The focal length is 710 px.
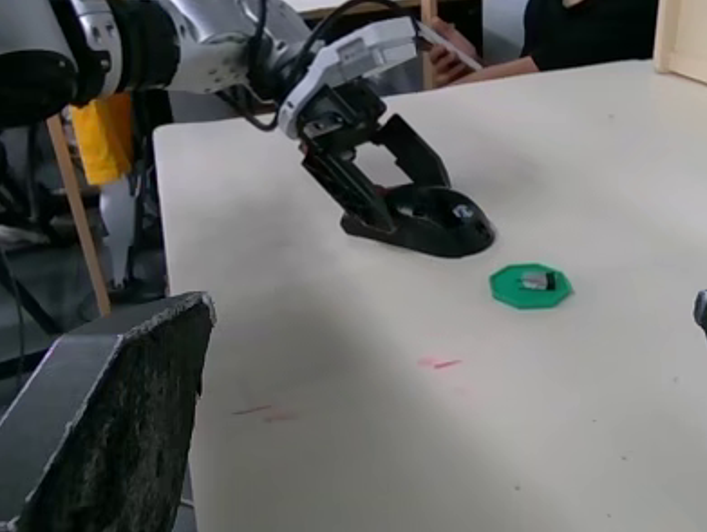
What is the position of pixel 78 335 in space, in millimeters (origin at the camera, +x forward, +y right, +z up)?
(77, -30, -8)

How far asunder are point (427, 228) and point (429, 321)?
0.276 feet

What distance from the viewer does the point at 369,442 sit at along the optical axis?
321mm

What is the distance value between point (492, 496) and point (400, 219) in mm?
231

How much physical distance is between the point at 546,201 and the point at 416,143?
10.6 centimetres

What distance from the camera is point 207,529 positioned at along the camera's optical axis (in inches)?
11.23

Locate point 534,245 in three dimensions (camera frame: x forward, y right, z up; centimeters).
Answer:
(46.7, 12.0, 1.4)

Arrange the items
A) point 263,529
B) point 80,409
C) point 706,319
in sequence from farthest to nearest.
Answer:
point 263,529
point 706,319
point 80,409

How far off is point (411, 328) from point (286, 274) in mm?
105

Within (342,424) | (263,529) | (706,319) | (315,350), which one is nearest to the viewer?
(706,319)

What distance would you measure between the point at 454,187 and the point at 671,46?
0.403 m

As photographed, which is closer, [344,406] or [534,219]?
[344,406]

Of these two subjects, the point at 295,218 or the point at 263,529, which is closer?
the point at 263,529

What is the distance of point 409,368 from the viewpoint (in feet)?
1.203

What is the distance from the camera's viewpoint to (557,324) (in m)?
0.387

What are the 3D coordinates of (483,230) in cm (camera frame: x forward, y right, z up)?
(47.4, 8.8, 2.4)

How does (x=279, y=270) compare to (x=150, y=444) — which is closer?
(x=150, y=444)

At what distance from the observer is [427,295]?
1.402 feet

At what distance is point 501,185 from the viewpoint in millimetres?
553

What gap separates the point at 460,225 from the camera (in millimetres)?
468

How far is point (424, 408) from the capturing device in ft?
1.108

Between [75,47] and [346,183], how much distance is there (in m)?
0.185

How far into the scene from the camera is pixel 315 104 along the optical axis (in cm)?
47.1
